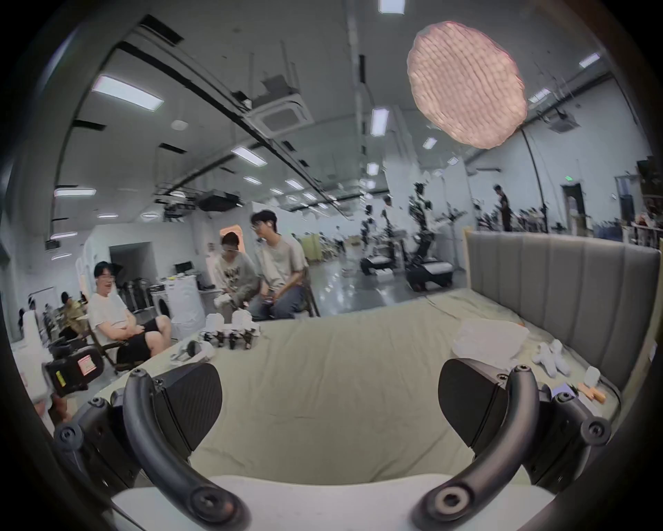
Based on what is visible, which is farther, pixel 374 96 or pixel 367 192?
pixel 367 192

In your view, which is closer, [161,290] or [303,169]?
[161,290]

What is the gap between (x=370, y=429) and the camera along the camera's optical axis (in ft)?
1.20

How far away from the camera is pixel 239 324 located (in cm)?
96.0

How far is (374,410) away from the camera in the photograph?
42.6cm

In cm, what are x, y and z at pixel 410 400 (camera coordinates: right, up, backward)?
(21.5, -36.7, -42.6)

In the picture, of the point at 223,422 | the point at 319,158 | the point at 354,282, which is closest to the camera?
the point at 223,422

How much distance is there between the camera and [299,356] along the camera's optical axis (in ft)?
2.53

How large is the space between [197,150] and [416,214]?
6.83 m

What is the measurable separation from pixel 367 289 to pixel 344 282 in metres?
0.97

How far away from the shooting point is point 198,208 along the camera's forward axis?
6.56m

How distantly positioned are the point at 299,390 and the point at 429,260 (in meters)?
2.79

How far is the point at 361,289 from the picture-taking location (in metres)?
3.44

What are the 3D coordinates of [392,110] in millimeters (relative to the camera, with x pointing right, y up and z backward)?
(2033, 5210, -5040)

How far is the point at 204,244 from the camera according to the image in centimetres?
669.5

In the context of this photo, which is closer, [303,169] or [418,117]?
[418,117]

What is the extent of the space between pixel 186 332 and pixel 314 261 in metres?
5.57

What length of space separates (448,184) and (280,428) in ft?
11.96

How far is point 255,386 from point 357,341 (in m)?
0.47

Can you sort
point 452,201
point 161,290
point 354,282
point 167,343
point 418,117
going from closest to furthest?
1. point 167,343
2. point 161,290
3. point 452,201
4. point 354,282
5. point 418,117

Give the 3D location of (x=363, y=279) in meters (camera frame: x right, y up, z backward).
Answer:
(0.685, -0.283, -4.167)

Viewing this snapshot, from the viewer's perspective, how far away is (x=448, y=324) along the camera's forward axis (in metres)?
0.75

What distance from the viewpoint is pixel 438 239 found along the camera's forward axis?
3.89 meters
